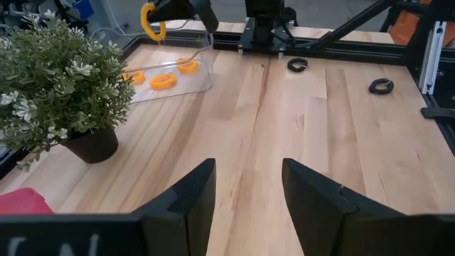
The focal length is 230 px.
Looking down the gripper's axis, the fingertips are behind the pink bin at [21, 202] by 14.7 centimetres.
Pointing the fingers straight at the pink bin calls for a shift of 27.9 centimetres left and 13.2 centimetres down.
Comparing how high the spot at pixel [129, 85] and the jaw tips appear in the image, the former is higher.
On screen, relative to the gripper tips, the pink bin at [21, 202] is lower.
